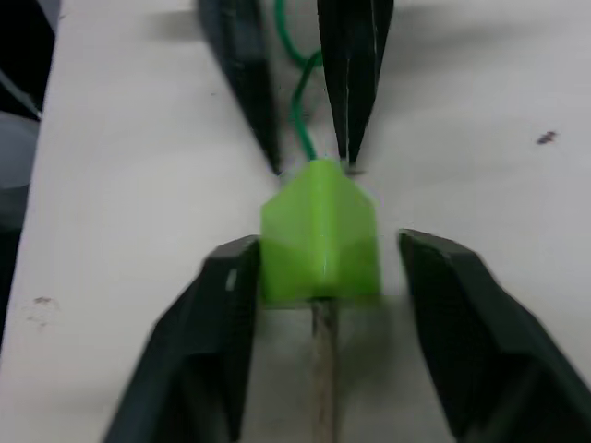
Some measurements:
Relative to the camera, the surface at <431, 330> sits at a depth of eighty-four millimetres.
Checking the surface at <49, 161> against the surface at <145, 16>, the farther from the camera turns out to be the surface at <145, 16>.
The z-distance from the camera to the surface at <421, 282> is eighty-nine millimetres.
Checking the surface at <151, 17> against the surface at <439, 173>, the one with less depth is the surface at <439, 173>.
